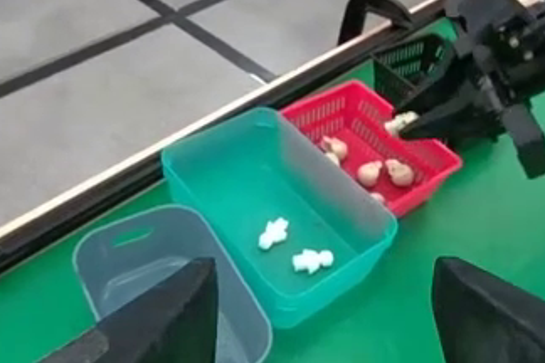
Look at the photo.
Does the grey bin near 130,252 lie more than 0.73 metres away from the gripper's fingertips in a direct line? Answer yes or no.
No.
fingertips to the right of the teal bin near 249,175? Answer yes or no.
Yes.
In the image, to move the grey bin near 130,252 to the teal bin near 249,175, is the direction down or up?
Up.
